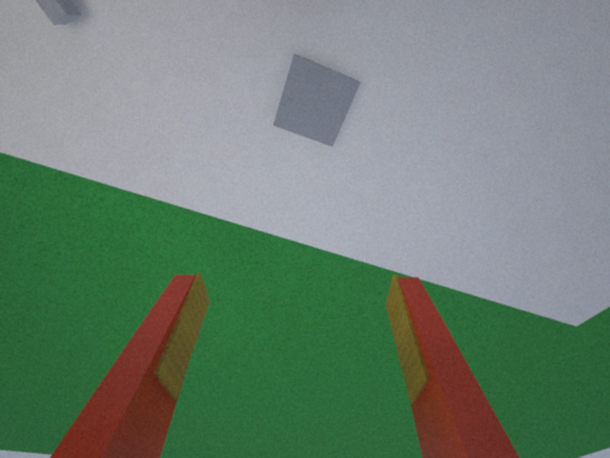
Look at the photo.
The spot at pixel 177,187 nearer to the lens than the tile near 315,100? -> no
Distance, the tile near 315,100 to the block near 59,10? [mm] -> roughly 237 mm
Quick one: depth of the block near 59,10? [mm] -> roughly 244 mm
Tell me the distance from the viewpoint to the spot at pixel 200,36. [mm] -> roughly 272 mm
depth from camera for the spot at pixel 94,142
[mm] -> roughly 333 mm
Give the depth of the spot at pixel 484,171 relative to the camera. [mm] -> roughly 361 mm
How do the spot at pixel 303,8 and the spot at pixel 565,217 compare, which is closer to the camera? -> the spot at pixel 303,8
